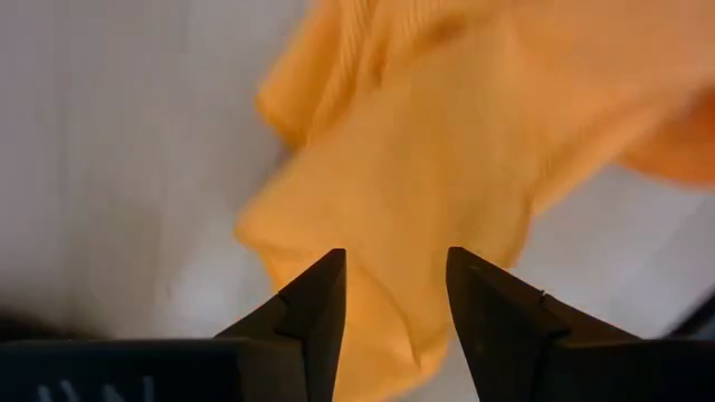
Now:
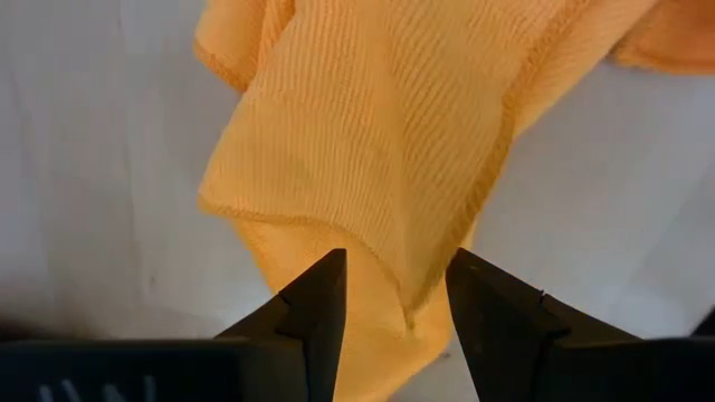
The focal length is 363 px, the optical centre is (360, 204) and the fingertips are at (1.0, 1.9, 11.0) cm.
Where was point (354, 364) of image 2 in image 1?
[357, 373]
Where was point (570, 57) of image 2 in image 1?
[577, 163]
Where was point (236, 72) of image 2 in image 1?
[291, 128]
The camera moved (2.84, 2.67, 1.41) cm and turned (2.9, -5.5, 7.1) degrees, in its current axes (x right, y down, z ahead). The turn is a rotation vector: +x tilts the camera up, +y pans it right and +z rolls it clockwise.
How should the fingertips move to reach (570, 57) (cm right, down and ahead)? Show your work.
Same point in image 1: (577, 163)
Lens distortion: small
Without the rotation = (577, 163) rotated by (-2.9, 5.5, -7.1) degrees = (619, 149)
Parallax in y = 149 − 57 = 92 px
Pixels from centre = 149 − 204 = -55 px
Depth = (focal length × move down − pixels from centre × move ahead) ÷ parallax = (363 × 2.67 − (-55) × 1.41) ÷ 92 = (969.21 − (-77.55)) ÷ 92 = 1046.76 ÷ 92 = 11.4 cm
Right of the camera = (x − centre x) × depth ÷ focal length = (570 − 360) × 11.4 ÷ 363 = 6.6 cm
Down from the camera = (y − centre y) × depth ÷ focal length = (57 − 204) × 11.4 ÷ 363 = -4.6 cm
Offset = (right, down, depth) − fingertips = (6.6, -4.6, 11.4) − (1.0, 1.9, 11.0) = (5.6, -6.5, 0.4) cm
Between the fingers? no
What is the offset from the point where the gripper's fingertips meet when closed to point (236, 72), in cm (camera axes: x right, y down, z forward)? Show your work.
Same point in image 1: (291, 128)
Lens distortion: small
Without the rotation = (291, 128) rotated by (-2.9, 5.5, -7.1) degrees = (319, 155)
Parallax in x = 319 − 236 = 83 px
Pixels from centre = 319 − 360 = -41 px
Depth = (focal length × move right − pixels from centre × move ahead) ÷ parallax = (363 × 2.84 − (-41) × 1.41) ÷ 83 = (1030.92 − (-57.81)) ÷ 83 = 1088.73 ÷ 83 = 13.1 cm
Right of the camera = (x − centre x) × depth ÷ focal length = (236 − 360) × 13.1 ÷ 363 = -4.5 cm
Down from the camera = (y − centre y) × depth ÷ focal length = (72 − 204) × 13.1 ÷ 363 = -4.8 cm
Offset = (right, down, depth) − fingertips = (-4.5, -4.8, 13.1) − (1.0, 1.9, 11.0) = (-5.5, -6.7, 2.1) cm
Between the fingers? no
